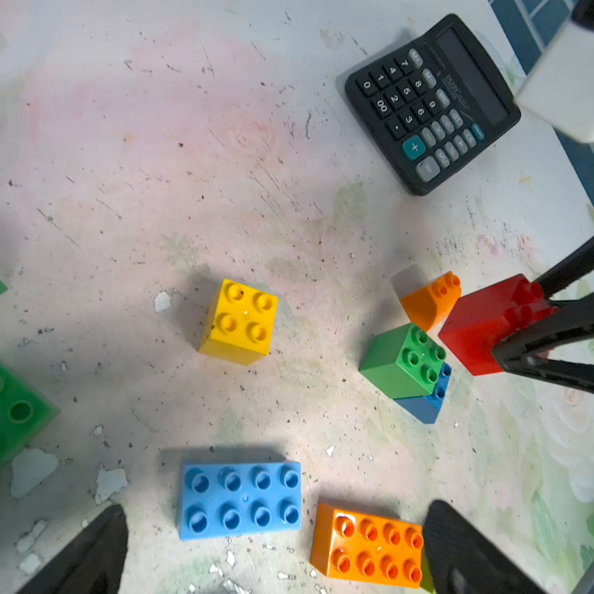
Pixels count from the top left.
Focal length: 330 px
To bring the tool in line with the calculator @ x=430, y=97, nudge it right.
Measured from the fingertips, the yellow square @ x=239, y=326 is 0.09 m away.
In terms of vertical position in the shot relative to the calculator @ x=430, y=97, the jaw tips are further down.
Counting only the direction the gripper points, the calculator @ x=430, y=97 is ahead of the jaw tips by 0.30 m.
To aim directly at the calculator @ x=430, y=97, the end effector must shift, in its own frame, up.
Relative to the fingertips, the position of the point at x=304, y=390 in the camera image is higher.
